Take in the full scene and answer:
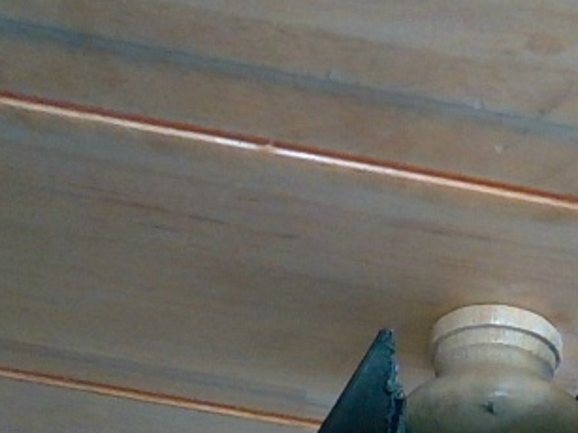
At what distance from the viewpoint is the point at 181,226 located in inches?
3.89

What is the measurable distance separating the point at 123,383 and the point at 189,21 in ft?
0.30

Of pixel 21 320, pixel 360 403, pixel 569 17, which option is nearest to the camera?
pixel 569 17

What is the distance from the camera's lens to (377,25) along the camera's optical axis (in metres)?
0.07

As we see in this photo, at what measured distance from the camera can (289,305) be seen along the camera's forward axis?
4.27 inches

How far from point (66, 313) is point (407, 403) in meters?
0.06

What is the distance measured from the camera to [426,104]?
75mm

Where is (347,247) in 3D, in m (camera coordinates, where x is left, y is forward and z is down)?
(-0.008, 0.096, 0.004)

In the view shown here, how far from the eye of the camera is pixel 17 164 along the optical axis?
0.10 metres

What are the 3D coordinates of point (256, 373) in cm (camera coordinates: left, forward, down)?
(0.5, 12.9, 2.6)

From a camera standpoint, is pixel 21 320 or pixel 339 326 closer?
pixel 339 326

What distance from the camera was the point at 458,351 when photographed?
0.10 m

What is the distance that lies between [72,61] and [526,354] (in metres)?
0.07

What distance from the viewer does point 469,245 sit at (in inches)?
3.57

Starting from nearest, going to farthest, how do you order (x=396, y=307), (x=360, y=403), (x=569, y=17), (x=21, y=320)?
(x=569, y=17), (x=360, y=403), (x=396, y=307), (x=21, y=320)

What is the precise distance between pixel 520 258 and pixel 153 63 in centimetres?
4.9

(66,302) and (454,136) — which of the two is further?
(66,302)

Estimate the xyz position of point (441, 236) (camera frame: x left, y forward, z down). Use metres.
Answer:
(-0.019, 0.090, 0.002)

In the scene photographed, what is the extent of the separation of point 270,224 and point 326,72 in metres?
0.03

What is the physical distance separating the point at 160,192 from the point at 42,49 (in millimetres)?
22

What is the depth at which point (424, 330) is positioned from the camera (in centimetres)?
10.5

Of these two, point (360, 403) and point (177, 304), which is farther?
point (177, 304)

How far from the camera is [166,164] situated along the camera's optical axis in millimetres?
91
